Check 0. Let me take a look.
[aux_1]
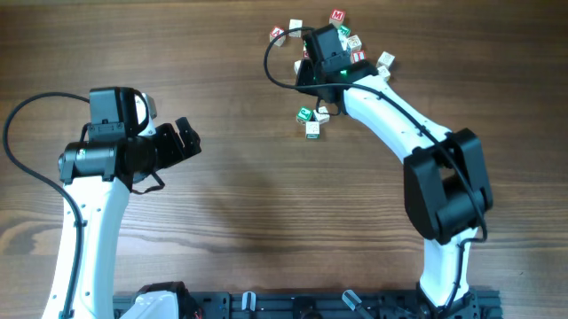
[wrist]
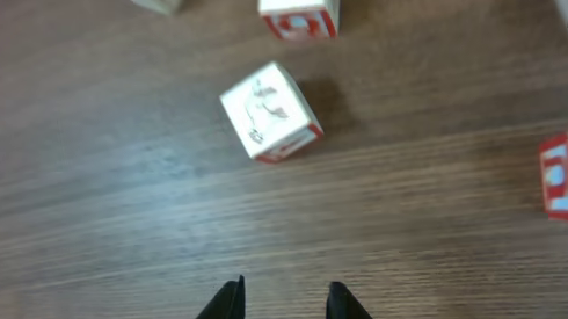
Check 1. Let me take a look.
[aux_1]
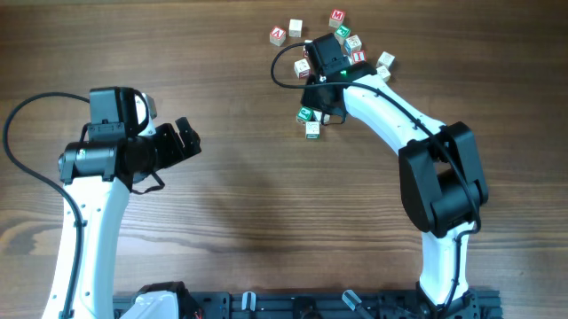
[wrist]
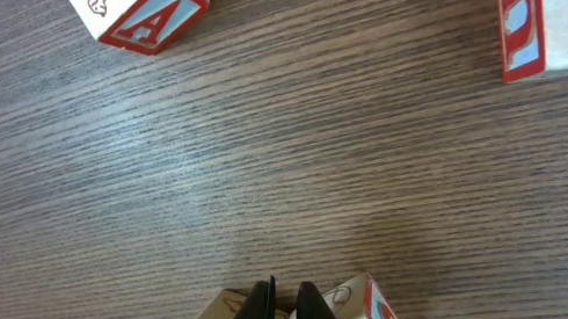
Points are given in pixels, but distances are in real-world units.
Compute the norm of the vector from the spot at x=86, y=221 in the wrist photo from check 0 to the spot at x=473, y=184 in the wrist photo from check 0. About 20 centimetres, straight-line.
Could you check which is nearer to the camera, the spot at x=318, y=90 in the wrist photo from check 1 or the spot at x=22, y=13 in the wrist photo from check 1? It's the spot at x=318, y=90 in the wrist photo from check 1.
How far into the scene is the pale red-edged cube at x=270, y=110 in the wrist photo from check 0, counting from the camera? Roughly 16 centimetres.
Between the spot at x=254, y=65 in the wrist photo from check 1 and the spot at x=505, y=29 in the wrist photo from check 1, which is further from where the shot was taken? The spot at x=254, y=65 in the wrist photo from check 1.
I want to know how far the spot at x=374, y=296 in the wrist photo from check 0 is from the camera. About 16 centimetres.
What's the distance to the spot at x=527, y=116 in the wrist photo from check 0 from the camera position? 15 centimetres.
